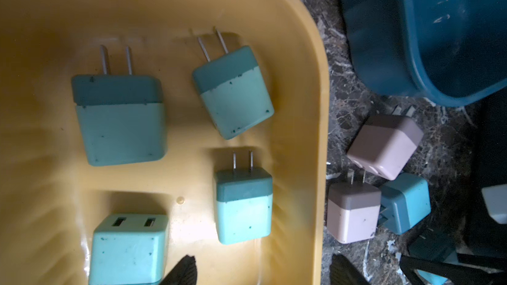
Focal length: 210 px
**Question:** To move the blue cube plug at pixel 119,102 farther from the middle of the picture, which way would it have to go, right or left?
Options: right | left
**Answer:** left

**Question:** To drag the blue cube plug toward the centre of the photo, which way should it be pulled, right or left?
Options: left | right
**Answer:** right

**Question:** Is a left pan the correct fix for the yellow plastic tray at pixel 44,16 being off-centre?
Options: yes | no
**Answer:** yes

